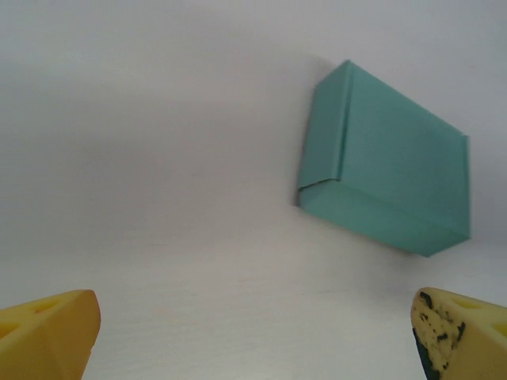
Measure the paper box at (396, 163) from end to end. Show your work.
Actual span ≈ 14.2 cm
Edges: (306, 128), (470, 193)
Span in the image = √((470 - 306)² + (193 - 128)²) = 176 px
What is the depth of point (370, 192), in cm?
20.1
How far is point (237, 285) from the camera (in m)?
0.20
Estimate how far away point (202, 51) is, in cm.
22.8
